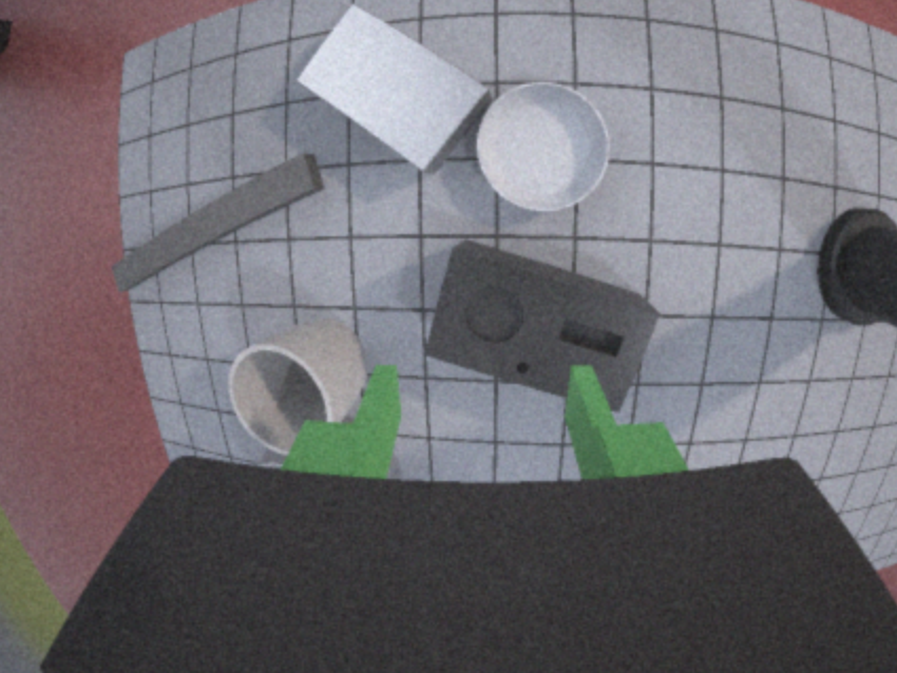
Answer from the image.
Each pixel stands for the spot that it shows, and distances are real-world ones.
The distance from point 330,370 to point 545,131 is 19.7 centimeters.
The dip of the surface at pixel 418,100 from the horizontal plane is 0°.
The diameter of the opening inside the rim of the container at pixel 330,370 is 6.9 centimeters.
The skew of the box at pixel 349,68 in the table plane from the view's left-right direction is 37°.
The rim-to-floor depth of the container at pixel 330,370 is 7.6 centimeters.
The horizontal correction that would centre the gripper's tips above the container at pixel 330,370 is 15.1 centimeters.
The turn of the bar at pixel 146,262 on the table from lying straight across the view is 19°.
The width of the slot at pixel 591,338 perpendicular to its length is 1.3 centimeters.
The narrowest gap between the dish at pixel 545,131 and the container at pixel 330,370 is 14.1 centimeters.
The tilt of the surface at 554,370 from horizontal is 0°.
